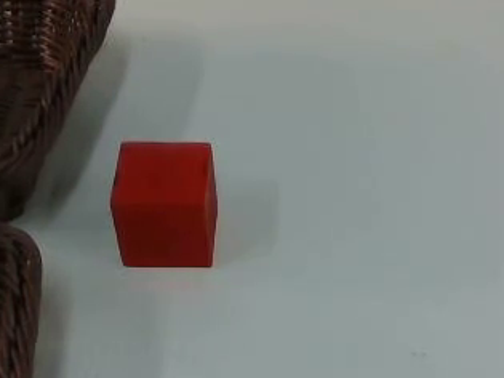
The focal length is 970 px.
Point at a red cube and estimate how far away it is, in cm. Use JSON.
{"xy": [164, 202], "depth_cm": 49.6}
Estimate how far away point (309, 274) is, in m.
0.523
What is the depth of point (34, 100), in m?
0.606
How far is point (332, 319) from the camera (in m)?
0.502
